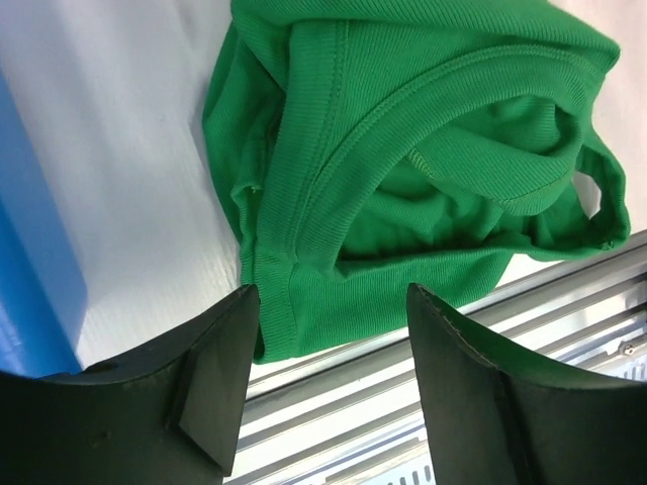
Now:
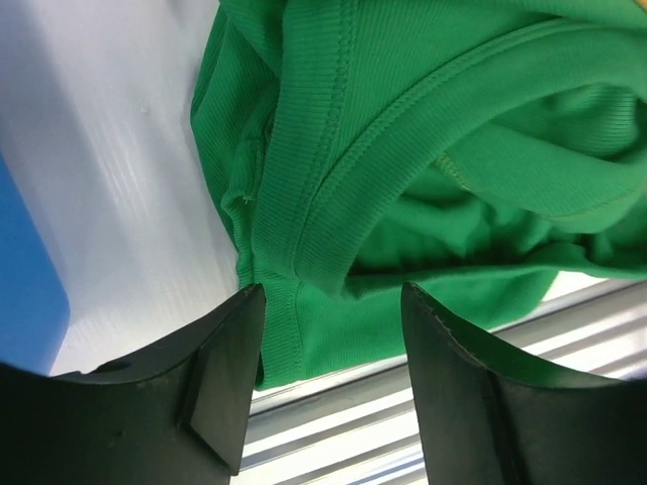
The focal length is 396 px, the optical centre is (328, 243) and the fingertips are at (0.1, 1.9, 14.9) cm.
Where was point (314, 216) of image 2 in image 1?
[315, 198]
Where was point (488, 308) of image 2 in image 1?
[454, 290]
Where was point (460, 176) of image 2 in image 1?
[428, 167]
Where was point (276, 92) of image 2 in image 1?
[280, 100]
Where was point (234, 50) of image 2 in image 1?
[243, 66]
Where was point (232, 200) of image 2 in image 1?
[241, 190]
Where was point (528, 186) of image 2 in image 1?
[481, 175]
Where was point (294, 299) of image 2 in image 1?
[288, 284]
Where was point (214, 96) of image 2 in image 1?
[225, 103]
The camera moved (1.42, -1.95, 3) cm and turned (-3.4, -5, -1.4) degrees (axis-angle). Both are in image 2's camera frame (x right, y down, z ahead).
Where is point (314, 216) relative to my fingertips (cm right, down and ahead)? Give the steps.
In image 1: (315, 198)
Lens distortion: small
Without the rotation = (315, 198) rotated by (3.4, 5, 1.4) degrees = (351, 174)
Disparity in y = 174 - 216 = -42 px
Pixels from centre = 174 - 243 = -69 px
Depth = (focal length · move down - pixels from centre · move ahead) / disparity = (396 · (-1.95) - (-69) · 3) / (-42) = (-772.2 - (-207)) / (-42) = -565.2 / (-42) = 13.5 cm
Right of the camera = (x - centre x) · depth / focal length = (314 - 328) · 13.5 / 396 = -0.5 cm
Down from the camera = (y - centre y) · depth / focal length = (216 - 243) · 13.5 / 396 = -0.9 cm
From the fingertips = (right, down, depth) - fingertips = (-0.5, -0.9, 13.5) - (0.1, 1.9, 14.9) = (-0.6, -2.8, -1.4) cm
If I closed now, would that point be between the fingertips? no
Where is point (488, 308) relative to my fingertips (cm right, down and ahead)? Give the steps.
In image 1: (454, 290)
Lens distortion: small
Without the rotation = (454, 290) rotated by (3.4, 5, 1.4) degrees = (491, 271)
Disparity in y = 271 - 308 = -37 px
Pixels from centre = 271 - 243 = 28 px
Depth = (focal length · move down - pixels from centre · move ahead) / disparity = (396 · (-1.95) - 28 · 3) / (-37) = (-772.2 - 84) / (-37) = -856.2 / (-37) = 23.1 cm
Right of the camera = (x - centre x) · depth / focal length = (488 - 328) · 23.1 / 396 = 9.3 cm
Down from the camera = (y - centre y) · depth / focal length = (308 - 243) · 23.1 / 396 = 3.8 cm
From the fingertips = (right, down, depth) - fingertips = (9.3, 3.8, 23.1) - (0.1, 1.9, 14.9) = (9.2, 1.9, 8.2) cm
If I closed now, would that point be between the fingertips? no
